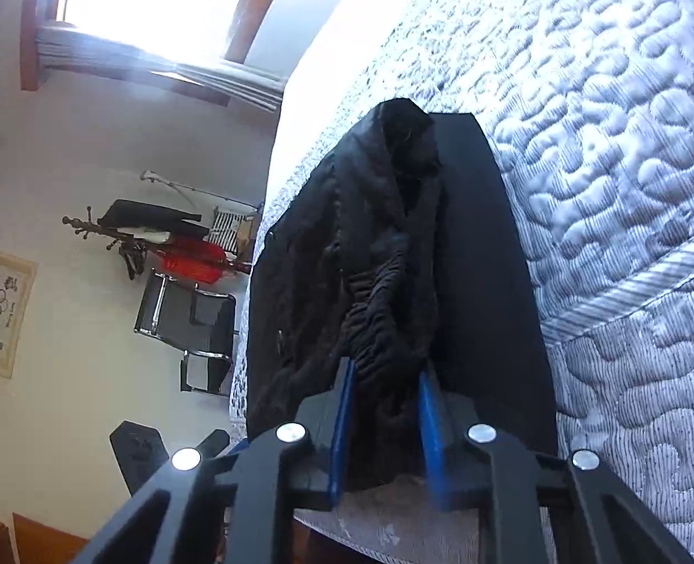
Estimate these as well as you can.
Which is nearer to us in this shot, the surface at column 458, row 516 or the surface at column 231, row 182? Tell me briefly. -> the surface at column 458, row 516
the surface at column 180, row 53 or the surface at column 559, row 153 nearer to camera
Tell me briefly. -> The nearer one is the surface at column 559, row 153.
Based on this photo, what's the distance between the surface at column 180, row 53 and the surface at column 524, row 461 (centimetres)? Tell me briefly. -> They're about 236.9 centimeters apart.
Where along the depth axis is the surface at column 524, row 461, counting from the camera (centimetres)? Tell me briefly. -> The depth is 6.8 centimeters.
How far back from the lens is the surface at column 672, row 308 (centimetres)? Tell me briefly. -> Roughly 9.7 centimeters from the viewpoint.
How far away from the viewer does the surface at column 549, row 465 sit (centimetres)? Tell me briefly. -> It's 7.0 centimeters away.
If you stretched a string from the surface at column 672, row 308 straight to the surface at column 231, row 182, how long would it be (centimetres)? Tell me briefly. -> Best guess: 287.7 centimeters.
